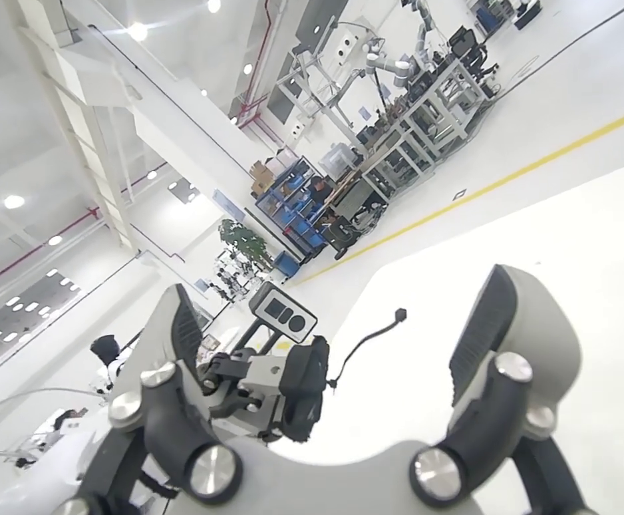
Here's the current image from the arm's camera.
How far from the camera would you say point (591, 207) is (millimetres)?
Point (591, 207) sits about 381 millimetres away.
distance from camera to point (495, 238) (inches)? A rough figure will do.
It's about 20 inches away.
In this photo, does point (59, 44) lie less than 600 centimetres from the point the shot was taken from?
Yes
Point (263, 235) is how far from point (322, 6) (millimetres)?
About 4513 millimetres apart.
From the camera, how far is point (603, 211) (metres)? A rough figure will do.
0.36 metres.
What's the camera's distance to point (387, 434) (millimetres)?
It's roughly 402 millimetres from the lens.
